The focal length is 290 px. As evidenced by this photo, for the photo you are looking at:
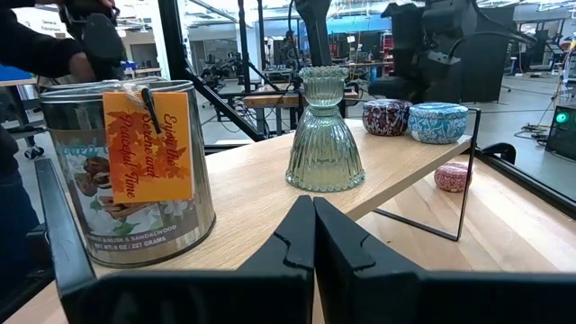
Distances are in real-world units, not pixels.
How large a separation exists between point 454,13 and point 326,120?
0.39 metres

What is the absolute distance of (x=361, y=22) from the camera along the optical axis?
3.68 m

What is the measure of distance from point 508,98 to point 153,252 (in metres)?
6.13

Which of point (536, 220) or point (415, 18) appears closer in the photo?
point (536, 220)

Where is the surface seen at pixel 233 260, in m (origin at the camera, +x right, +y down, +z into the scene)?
(-0.029, 0.053, 0.158)

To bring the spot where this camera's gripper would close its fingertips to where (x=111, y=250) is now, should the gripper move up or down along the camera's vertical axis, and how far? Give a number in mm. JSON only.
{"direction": "down", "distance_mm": 27}

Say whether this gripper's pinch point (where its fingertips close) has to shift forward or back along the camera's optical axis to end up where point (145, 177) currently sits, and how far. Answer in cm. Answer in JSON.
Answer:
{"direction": "forward", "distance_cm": 2.2}

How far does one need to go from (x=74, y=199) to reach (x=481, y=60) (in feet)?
18.08

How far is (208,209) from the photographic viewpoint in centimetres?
18.3

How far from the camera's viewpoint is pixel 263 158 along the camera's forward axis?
0.32 meters

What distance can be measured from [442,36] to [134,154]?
537 mm

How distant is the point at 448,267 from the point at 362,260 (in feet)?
1.18

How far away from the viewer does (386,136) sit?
15.06 inches

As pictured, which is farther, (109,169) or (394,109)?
(394,109)

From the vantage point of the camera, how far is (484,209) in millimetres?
476

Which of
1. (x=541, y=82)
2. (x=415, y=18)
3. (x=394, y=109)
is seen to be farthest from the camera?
(x=541, y=82)

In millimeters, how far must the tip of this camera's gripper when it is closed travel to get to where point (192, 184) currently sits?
62

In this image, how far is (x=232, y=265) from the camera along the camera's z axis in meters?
0.15

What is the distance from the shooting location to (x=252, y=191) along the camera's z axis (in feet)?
0.79

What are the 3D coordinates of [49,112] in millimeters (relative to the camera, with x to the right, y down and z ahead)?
(-106, -23, 129)

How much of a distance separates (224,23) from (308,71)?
3385 mm

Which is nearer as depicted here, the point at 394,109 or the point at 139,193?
the point at 139,193

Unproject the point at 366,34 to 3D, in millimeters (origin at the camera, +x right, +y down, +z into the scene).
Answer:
(1017, -1627, 3710)

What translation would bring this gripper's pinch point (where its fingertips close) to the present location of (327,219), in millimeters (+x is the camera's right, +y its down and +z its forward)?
(1, -2, -24)

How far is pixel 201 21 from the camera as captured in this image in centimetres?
320.3

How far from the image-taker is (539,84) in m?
4.49

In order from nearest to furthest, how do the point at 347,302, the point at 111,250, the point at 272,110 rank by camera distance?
1. the point at 347,302
2. the point at 111,250
3. the point at 272,110
